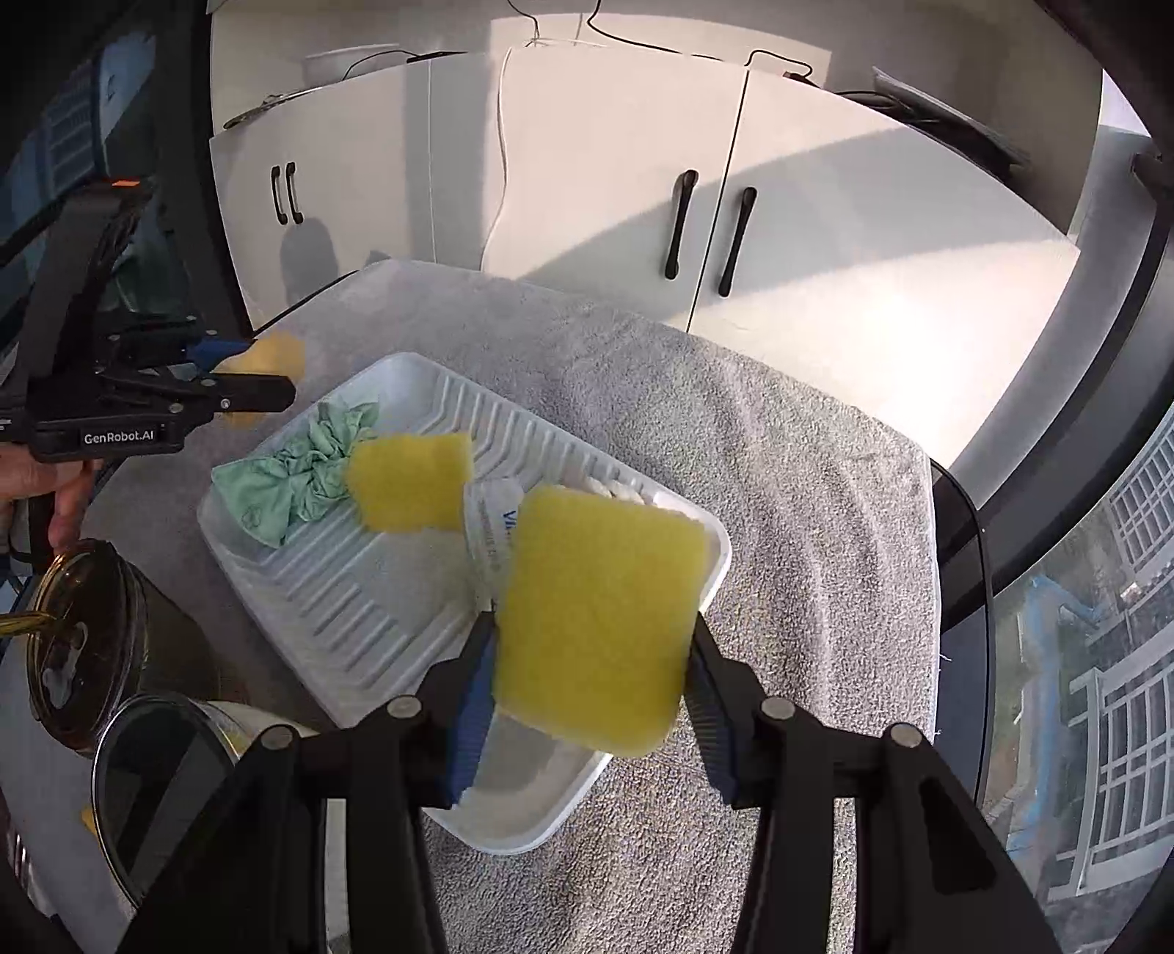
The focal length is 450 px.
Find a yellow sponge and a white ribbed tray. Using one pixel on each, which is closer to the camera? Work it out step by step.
Yellow sponge: pixel (601, 597), depth ~ 10.8 cm
White ribbed tray: pixel (356, 607), depth ~ 21.5 cm
Comparison: 10.8 < 21.5
Closer to the camera: yellow sponge
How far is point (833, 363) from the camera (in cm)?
43.6
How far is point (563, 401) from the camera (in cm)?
32.9
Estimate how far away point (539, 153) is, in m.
0.39
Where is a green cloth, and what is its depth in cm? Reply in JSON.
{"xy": [283, 488], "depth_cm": 21.2}
